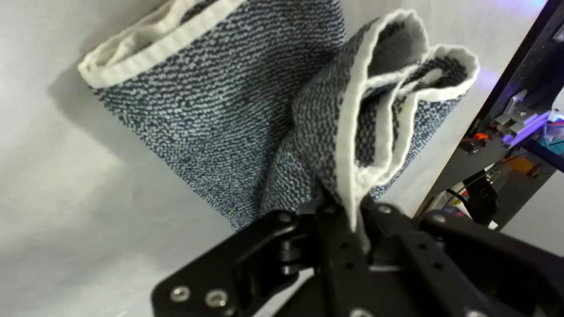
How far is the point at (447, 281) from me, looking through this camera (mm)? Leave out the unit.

80

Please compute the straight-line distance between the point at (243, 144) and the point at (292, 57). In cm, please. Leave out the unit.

5.5

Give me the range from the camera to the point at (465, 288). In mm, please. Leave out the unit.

77

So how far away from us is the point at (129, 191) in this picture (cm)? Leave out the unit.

20.7

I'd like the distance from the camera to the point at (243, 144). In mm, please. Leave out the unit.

185

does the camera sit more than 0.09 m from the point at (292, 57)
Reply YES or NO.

YES

